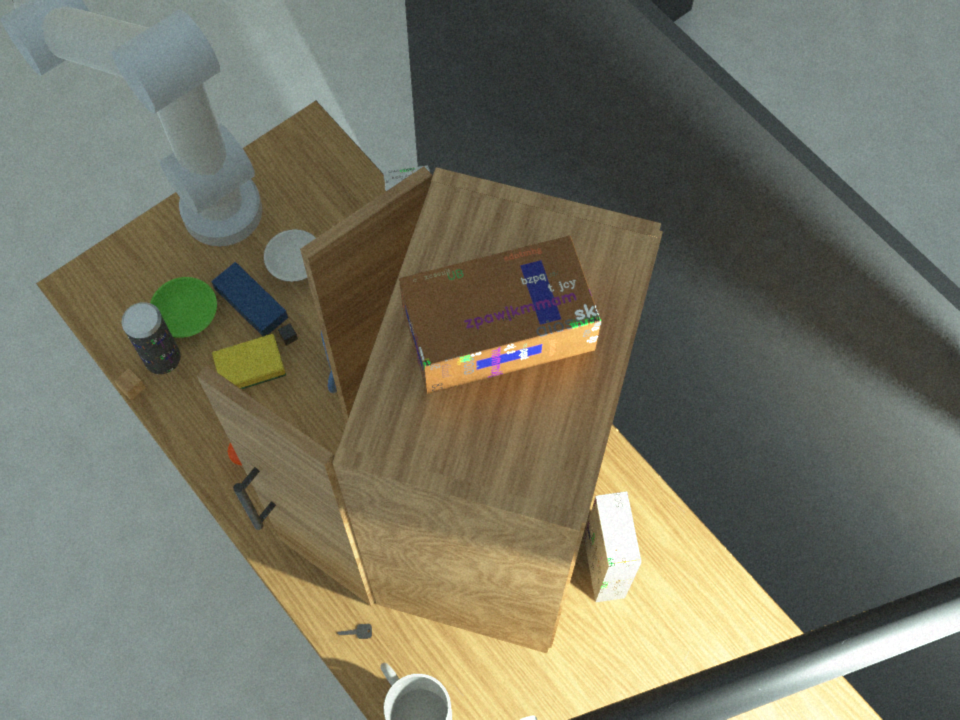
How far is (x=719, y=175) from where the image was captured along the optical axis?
1.552 meters

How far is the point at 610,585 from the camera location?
1.640m

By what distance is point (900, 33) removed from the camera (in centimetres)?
310.1

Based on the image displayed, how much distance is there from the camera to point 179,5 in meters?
3.128

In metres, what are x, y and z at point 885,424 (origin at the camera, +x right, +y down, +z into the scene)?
(0.499, 0.079, 1.592)

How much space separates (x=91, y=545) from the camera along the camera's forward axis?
2593mm

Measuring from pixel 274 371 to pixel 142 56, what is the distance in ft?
1.559

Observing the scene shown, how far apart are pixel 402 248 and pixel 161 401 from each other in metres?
0.599

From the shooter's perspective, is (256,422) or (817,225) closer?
(256,422)

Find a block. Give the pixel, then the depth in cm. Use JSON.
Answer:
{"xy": [129, 384], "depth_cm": 181.4}

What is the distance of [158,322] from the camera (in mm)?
1736

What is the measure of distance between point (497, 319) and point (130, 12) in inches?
89.51

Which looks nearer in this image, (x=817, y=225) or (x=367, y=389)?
(x=367, y=389)

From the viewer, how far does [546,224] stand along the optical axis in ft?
4.223

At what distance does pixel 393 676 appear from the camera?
5.224 feet

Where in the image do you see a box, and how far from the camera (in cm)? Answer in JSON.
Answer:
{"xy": [249, 299], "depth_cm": 186.8}

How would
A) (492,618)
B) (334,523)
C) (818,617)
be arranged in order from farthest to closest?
(818,617)
(492,618)
(334,523)

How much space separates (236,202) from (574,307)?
0.864 m

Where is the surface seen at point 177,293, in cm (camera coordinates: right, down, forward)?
(-44.3, -9.7, 189.4)
